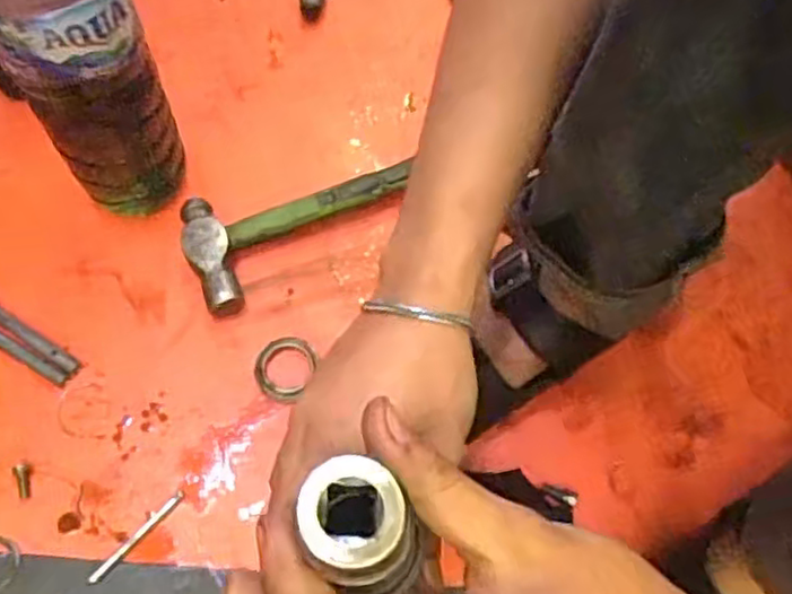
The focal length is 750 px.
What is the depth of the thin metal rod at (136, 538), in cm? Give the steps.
Edges: (89, 585), (182, 493)
Actual size ≈ 9.0 cm
Size in the image = √((182 - 89)² + (585 - 493)²) = 131 px
Depth = focal length × actual size / size in the image = 750 × 9.0 / 131 = 51.5 cm
